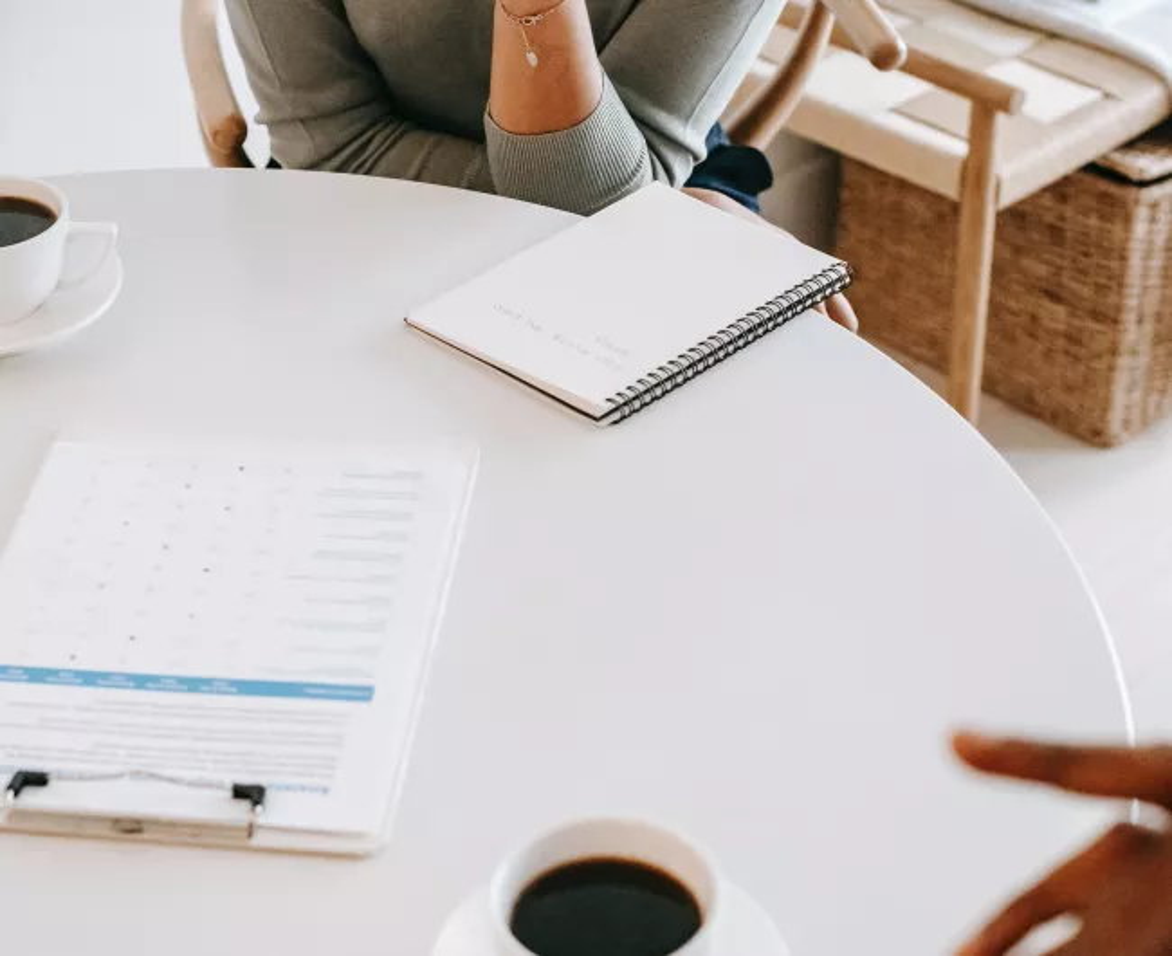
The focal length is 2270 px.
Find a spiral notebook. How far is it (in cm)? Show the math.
Pixel: (631, 303)
Endpoints: (412, 325), (844, 264)
Apparent span = √((844 − 412)² + (325 − 264)²) = 436 px
Real span ≈ 25.7 cm
Distance from the camera = focal length × real span / apparent span = 2270 × 25.7 / 436 = 133.8 cm
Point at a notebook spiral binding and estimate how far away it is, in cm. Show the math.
Pixel: (729, 341)
Endpoints: (606, 415), (850, 269)
Apparent span = √((850 − 606)² + (415 − 269)²) = 284 px
Real span ≈ 16.2 cm
Distance from the camera = focal length × real span / apparent span = 2270 × 16.2 / 284 = 129.5 cm
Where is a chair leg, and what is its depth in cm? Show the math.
Pixel: (974, 262)
Endpoints: (963, 413), (985, 107)
Apparent span = √((985 − 963)² + (413 − 107)²) = 307 px
Real span ≈ 28.6 cm
Distance from the camera = focal length × real span / apparent span = 2270 × 28.6 / 307 = 211.5 cm
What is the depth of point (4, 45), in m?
2.008
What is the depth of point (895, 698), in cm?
108.8
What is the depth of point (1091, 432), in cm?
234.0
